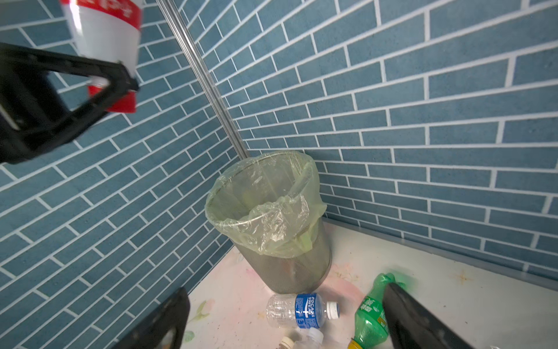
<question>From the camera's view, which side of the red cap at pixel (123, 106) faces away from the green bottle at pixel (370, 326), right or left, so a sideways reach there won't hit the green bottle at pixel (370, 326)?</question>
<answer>Left</answer>
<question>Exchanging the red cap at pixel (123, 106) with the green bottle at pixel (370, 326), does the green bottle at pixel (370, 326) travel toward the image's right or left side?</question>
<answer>Left</answer>
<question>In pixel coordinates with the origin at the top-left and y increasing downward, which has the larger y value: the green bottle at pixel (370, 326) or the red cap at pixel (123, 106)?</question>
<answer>The green bottle</answer>
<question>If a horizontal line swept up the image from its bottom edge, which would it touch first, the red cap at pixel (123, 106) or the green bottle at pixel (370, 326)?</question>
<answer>The green bottle</answer>
